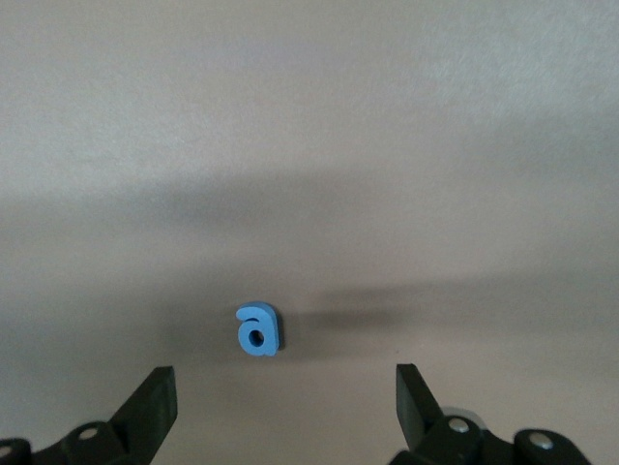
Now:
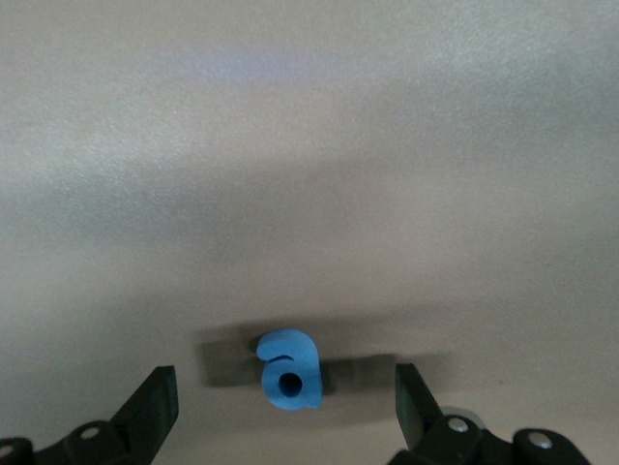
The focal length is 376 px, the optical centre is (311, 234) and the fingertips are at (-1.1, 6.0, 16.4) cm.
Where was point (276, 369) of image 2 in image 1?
[247, 327]
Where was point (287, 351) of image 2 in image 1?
[256, 315]
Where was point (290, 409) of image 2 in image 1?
[255, 354]
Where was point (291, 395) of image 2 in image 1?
[257, 345]
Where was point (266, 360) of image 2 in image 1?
[242, 320]
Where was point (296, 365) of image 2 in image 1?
[261, 325]
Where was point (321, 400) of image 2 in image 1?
[276, 350]
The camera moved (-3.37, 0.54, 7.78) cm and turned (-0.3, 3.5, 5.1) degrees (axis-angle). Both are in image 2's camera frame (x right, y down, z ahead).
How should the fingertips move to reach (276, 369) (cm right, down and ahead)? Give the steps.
Same point in image 1: (247, 327)
Lens distortion: small
Corrected for the turn = (247, 327) rotated by (0.3, -3.5, -5.1) degrees = (232, 332)
Disparity in x = 232 - 276 = -44 px
Pixels from centre = 232 - 311 = -79 px
Depth = (focal length · move right - pixels from centre · move ahead) / disparity = (376 · (-3.37) - (-79) · 7.78) / (-44) = (-1267.12 - (-614.62)) / (-44) = -652.5 / (-44) = 14.8 cm
Right of the camera = (x - centre x) · depth / focal length = (276 - 311) · 14.8 / 376 = -1.4 cm
Down from the camera = (y - centre y) · depth / focal length = (369 - 234) · 14.8 / 376 = 5.3 cm
Offset = (right, down, depth) - fingertips = (-1.4, 5.3, 14.8) - (-1.1, 6.0, 16.4) = (-0.3, -0.7, -1.6) cm
Between the fingers? yes
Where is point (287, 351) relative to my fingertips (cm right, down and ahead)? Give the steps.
Same point in image 1: (256, 315)
Lens distortion: small
Corrected for the turn = (256, 315) rotated by (0.3, -3.5, -5.1) degrees = (240, 319)
Disparity in x = 240 - 287 = -47 px
Pixels from centre = 240 - 311 = -71 px
Depth = (focal length · move right - pixels from centre · move ahead) / disparity = (376 · (-3.37) - (-71) · 7.78) / (-47) = (-1267.12 - (-552.38)) / (-47) = -714.74 / (-47) = 15.2 cm
Right of the camera = (x - centre x) · depth / focal length = (287 - 311) · 15.2 / 376 = -1.0 cm
Down from the camera = (y - centre y) · depth / focal length = (351 - 234) · 15.2 / 376 = 4.7 cm
Offset = (right, down, depth) - fingertips = (-1.0, 4.7, 15.2) - (-1.1, 6.0, 16.4) = (0.1, -1.3, -1.2) cm
Between the fingers? maybe
